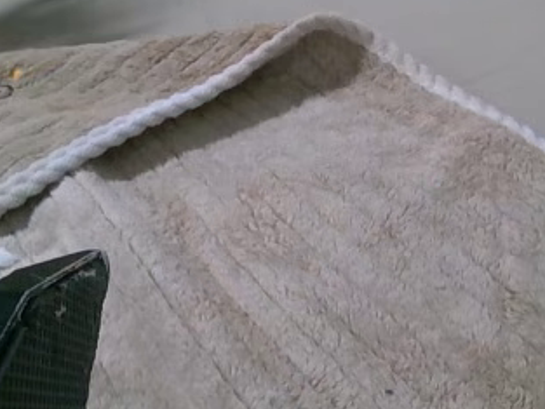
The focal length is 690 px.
Prompt: The point at (411, 213) is how far from the camera?
Options: 16 centimeters | 25 centimeters
Response: 25 centimeters

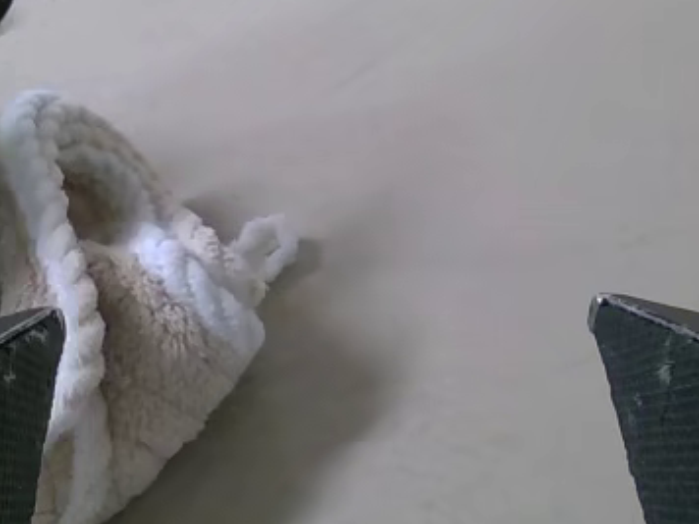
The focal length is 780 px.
Prompt: The point at (417, 444) is how far from the camera?
Options: 74 centimeters | 17 centimeters | 36 centimeters
Response: 17 centimeters

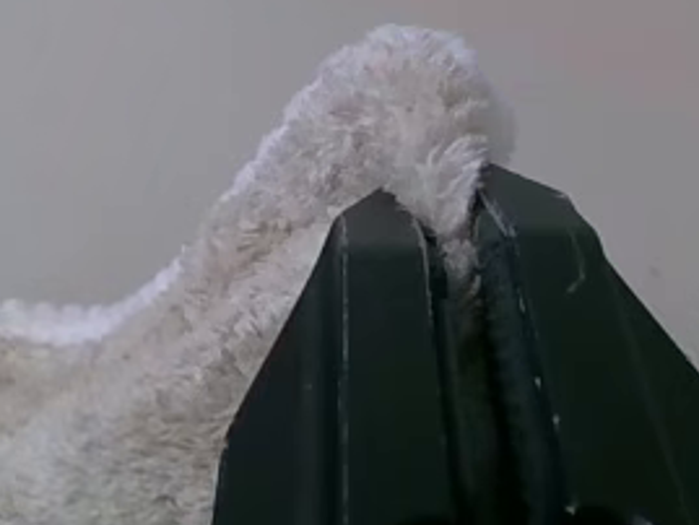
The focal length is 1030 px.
Prompt: The point at (484, 489) is how far from the camera?
Options: 4 centimeters | 7 centimeters
Response: 7 centimeters

